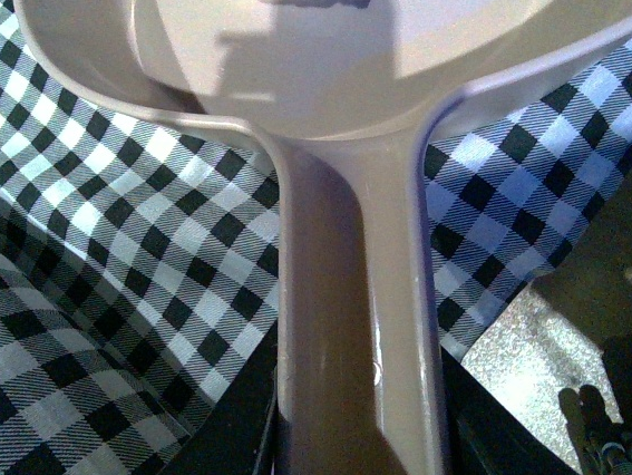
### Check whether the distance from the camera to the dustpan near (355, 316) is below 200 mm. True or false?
true

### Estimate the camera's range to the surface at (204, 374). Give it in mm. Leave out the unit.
162

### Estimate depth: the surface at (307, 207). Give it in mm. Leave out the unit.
92

